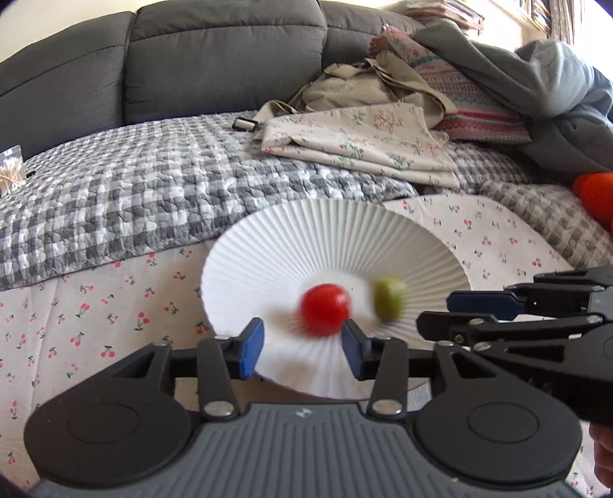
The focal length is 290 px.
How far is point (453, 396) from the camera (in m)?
0.06
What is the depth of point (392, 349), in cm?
9.1
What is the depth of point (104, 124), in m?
0.58
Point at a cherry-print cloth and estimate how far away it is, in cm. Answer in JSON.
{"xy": [64, 327], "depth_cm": 19.7}
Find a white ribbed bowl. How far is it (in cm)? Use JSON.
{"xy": [288, 248], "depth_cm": 26.8}
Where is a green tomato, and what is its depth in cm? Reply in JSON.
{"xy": [388, 289], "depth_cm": 21.1}
